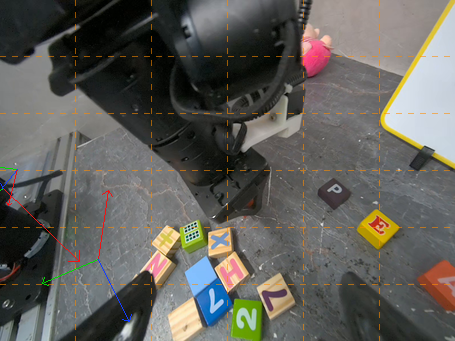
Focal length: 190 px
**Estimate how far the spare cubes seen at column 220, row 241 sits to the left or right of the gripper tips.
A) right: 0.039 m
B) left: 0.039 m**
B) left: 0.039 m

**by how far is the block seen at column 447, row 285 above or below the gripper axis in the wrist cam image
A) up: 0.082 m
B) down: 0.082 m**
B) down: 0.082 m

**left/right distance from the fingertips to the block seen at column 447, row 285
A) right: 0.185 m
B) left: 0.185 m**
A) right: 0.185 m

